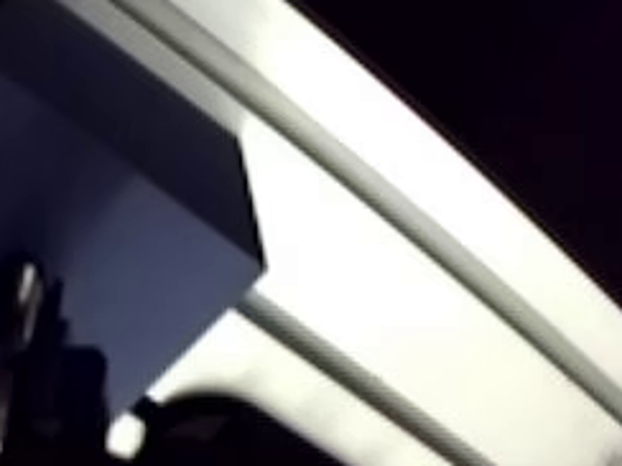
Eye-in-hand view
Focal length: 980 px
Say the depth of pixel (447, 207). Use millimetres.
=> 282
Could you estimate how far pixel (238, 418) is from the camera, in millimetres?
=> 302
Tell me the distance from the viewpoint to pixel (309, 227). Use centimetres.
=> 28.0
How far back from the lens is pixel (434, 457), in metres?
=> 0.328
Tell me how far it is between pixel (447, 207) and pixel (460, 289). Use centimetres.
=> 2.9
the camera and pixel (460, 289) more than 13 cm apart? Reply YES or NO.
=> YES
